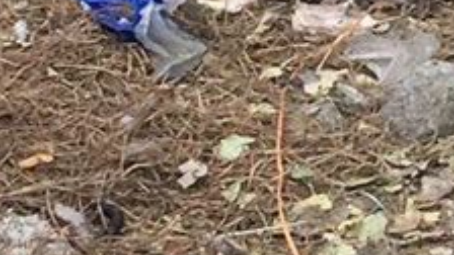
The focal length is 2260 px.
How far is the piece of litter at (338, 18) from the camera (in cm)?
455.5
